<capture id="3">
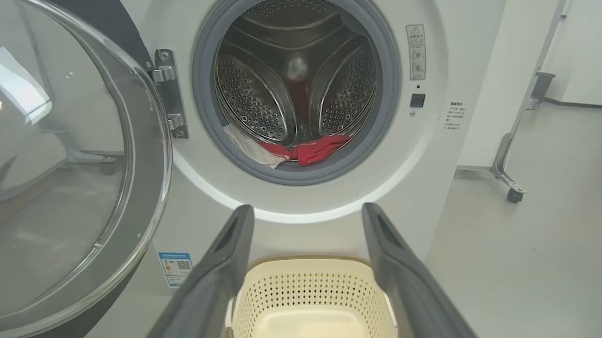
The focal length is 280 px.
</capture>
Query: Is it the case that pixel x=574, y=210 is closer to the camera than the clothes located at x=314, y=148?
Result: No.
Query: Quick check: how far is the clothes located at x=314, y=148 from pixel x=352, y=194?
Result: 0.111 m.
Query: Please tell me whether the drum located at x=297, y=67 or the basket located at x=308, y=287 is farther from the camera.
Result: The drum.
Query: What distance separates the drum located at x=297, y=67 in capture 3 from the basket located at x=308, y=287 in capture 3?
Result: 0.521 m.
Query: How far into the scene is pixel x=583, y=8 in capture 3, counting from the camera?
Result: 2.313 m.
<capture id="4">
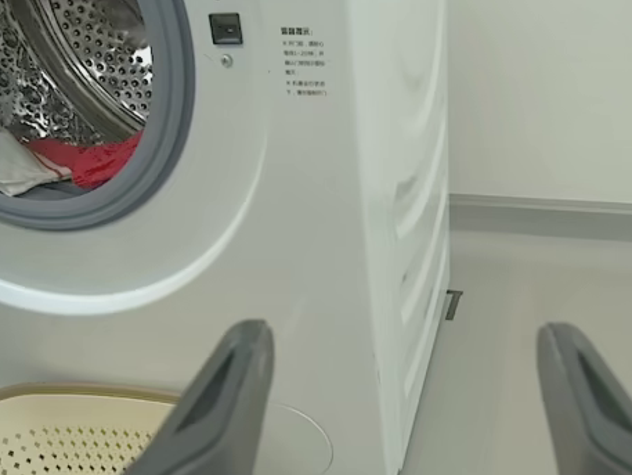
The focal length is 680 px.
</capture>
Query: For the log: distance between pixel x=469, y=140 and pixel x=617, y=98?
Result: 0.217 m.
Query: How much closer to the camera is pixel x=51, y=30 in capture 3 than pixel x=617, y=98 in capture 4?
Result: 0.698 m.
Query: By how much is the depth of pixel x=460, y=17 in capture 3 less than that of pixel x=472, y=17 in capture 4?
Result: 0.617 m.
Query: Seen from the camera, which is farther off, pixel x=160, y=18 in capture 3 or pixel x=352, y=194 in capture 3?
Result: Pixel x=352, y=194 in capture 3.
